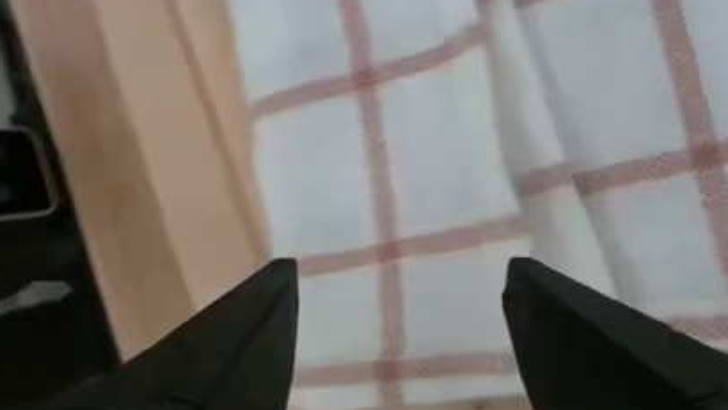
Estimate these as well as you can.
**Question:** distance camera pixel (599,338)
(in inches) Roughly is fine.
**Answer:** 3 in

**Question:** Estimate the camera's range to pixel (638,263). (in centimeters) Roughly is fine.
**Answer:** 16 cm

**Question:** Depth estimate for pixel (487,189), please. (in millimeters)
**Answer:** 180 mm

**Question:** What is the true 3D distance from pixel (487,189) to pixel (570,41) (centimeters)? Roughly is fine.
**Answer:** 5 cm

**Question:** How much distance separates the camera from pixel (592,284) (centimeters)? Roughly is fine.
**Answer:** 17 cm

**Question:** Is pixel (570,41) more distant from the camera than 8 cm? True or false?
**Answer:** true

